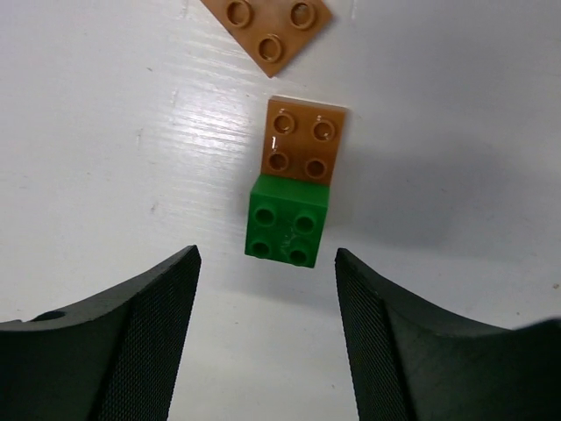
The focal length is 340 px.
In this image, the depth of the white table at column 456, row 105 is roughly 0.133 meters.
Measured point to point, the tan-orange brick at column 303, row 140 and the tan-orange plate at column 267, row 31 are 0.043 meters apart.
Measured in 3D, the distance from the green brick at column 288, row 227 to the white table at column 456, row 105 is 0.081 meters.
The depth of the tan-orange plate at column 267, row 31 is 0.126 meters.
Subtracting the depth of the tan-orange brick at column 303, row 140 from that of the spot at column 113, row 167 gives 0.031 meters.
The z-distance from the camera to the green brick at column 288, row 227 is 0.138 meters.
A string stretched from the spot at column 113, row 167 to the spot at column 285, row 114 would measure 0.096 meters.
